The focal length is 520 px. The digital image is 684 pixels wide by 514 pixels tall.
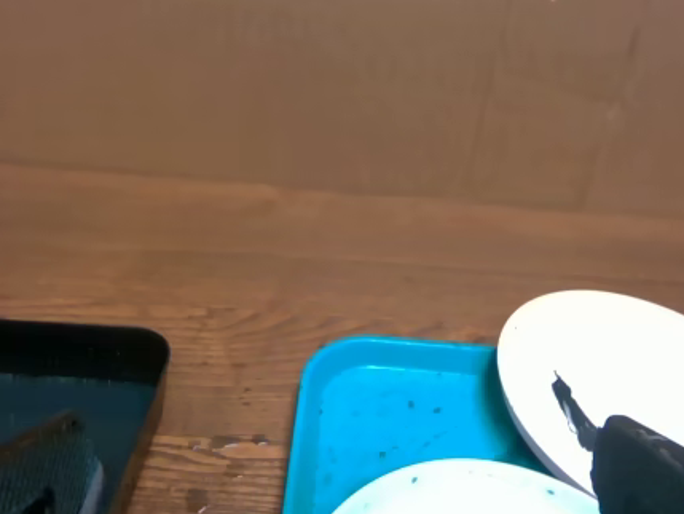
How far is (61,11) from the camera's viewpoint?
0.53 metres

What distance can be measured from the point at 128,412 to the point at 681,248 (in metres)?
0.57

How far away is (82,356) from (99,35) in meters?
0.39

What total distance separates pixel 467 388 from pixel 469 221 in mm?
275

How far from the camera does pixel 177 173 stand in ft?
2.03

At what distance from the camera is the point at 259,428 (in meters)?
0.30

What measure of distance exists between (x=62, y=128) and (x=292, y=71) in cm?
27.4

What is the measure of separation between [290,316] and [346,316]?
4.3 cm

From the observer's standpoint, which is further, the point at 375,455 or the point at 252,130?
the point at 252,130

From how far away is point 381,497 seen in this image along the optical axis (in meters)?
0.25

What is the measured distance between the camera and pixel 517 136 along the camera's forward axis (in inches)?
23.39

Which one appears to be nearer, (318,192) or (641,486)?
(641,486)

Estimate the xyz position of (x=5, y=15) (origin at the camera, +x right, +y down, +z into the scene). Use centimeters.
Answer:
(-35.1, -25.2, 53.4)

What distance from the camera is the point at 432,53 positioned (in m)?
0.55

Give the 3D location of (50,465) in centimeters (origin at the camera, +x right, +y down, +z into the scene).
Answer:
(-4.7, 3.3, 8.2)

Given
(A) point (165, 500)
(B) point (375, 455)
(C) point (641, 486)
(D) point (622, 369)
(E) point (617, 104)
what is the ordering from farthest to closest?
(E) point (617, 104) → (D) point (622, 369) → (B) point (375, 455) → (A) point (165, 500) → (C) point (641, 486)

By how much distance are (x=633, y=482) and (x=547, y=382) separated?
271 millimetres

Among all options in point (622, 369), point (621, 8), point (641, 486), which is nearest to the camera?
point (641, 486)

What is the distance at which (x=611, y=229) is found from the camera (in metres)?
0.59

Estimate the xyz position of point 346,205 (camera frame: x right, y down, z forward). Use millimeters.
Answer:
(5, -59, 587)

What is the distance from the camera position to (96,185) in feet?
1.88

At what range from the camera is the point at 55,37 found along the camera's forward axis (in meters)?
0.55
